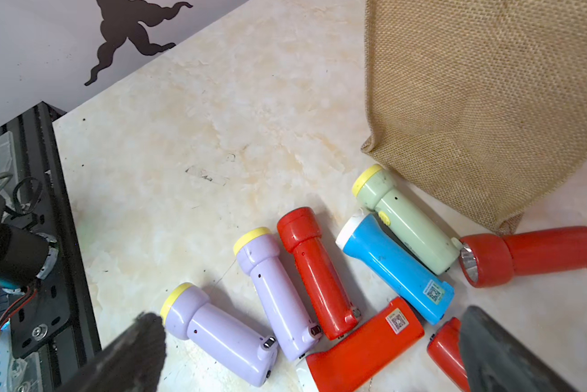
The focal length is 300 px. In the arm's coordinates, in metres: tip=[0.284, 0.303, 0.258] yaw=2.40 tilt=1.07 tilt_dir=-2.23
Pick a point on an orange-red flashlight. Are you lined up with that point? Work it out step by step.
Orange-red flashlight: pixel (358, 346)
Spot straight below the gripper: (348, 361)
Offset right in the picture ≈ 0.010 m
Offset up in the picture ≈ 0.010 m
Picture right, in the arm's axes = (cos(yaw), sin(yaw)) = (cos(2.40), sin(2.40)) = (-0.737, 0.675)
Picture up, in the arm's axes = (-sin(yaw), cos(yaw)) = (-0.675, -0.737)
Move = offset right × picture right + offset up × picture up = 0.010 × (-0.737, 0.675) + 0.010 × (-0.675, -0.737) = (-0.014, -0.001) m
Target = tip + move = (0.284, 0.303) + (-0.014, -0.001) = (0.270, 0.302) m
Length of the move = √((-0.014)² + (-0.001)²) = 0.014 m
Lined up (within 0.02 m)? 0.014 < 0.02, so yes
